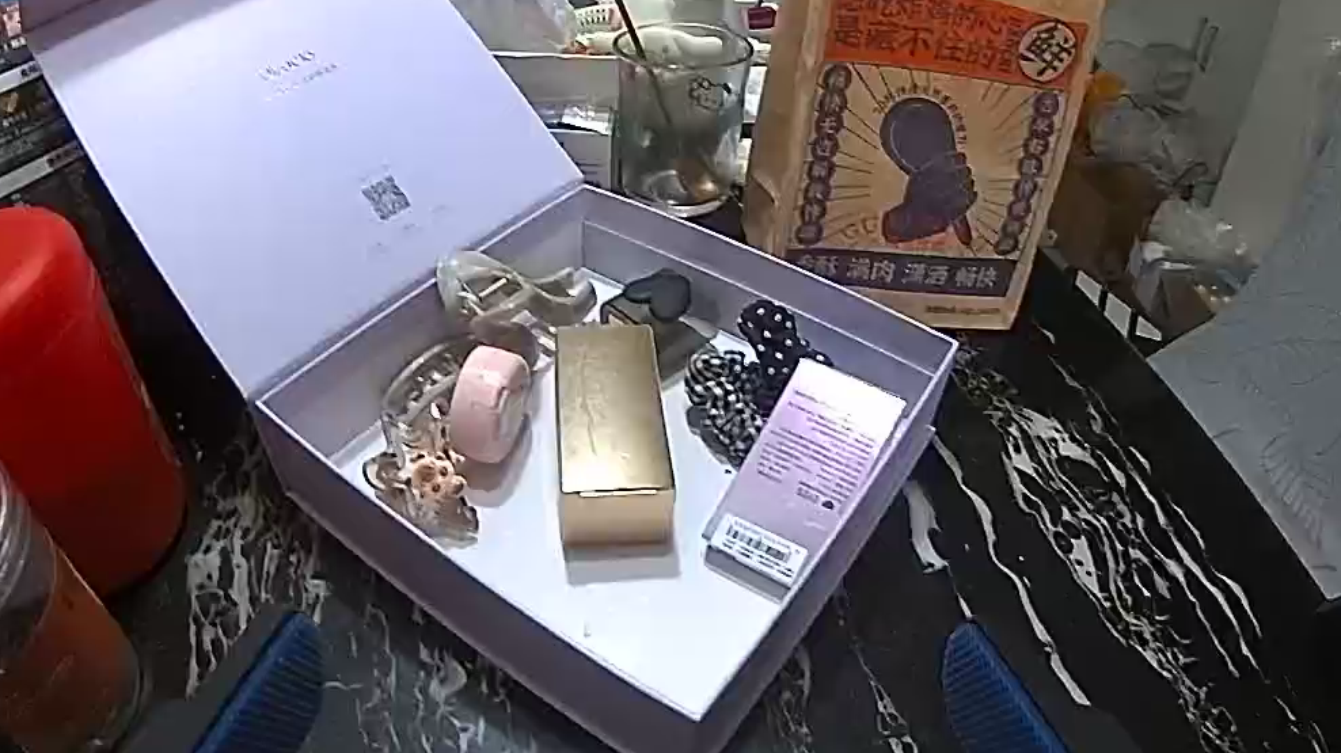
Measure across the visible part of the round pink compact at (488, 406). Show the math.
Real span ≈ 4.8 cm
Edge pixels: (475, 460), (502, 349)
Span in pixels = √((502 − 475)² + (460 − 349)²) = 114 px
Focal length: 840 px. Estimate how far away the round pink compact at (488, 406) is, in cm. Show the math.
Distance from the camera = focal length × real span / span in pixels = 840 × 4.8 / 114 = 35.4 cm
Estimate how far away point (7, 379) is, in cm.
23.2
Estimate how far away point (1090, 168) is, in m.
1.73
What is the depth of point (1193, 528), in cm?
35.0
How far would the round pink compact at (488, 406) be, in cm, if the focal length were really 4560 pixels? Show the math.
Distance from the camera = focal length × real span / span in pixels = 4560 × 4.8 / 114 = 192.0 cm
